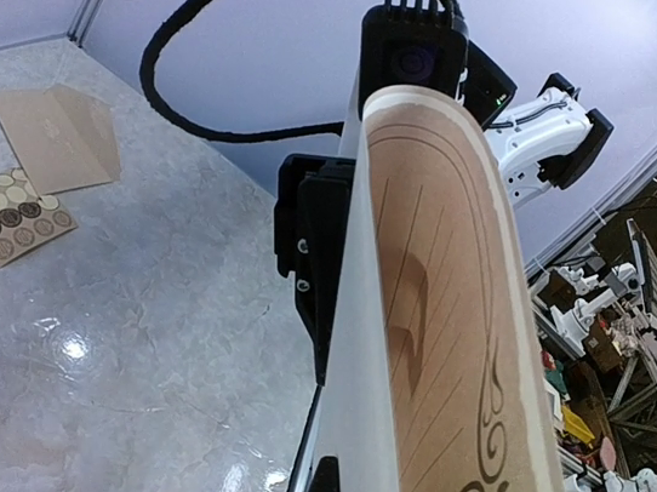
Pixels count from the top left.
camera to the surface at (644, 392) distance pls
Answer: 277.5cm
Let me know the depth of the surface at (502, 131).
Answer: 32.7cm
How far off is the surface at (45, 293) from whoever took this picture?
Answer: 34.6cm
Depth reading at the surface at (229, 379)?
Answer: 42.6cm
